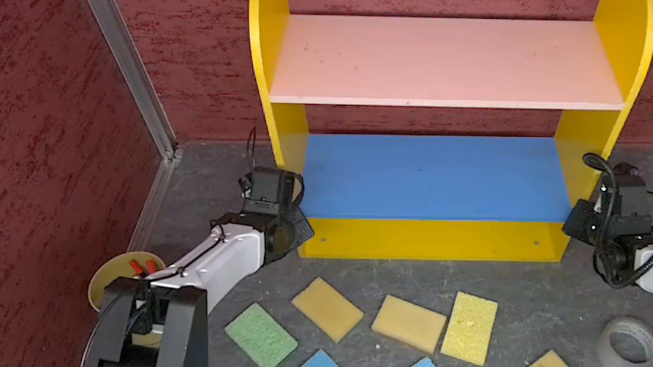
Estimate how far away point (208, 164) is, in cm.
120.4
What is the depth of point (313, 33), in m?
0.837
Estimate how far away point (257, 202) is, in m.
0.764
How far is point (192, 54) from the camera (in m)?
1.089
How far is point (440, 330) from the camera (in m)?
0.929
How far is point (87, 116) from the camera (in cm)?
96.0
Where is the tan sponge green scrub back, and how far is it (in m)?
(336, 316), 0.947 m
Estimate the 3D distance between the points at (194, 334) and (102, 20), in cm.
77.3
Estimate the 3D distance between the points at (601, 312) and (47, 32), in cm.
105.3
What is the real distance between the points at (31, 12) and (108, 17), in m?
0.189
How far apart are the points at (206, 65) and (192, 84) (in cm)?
7.4
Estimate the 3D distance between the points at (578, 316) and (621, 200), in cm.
30.1
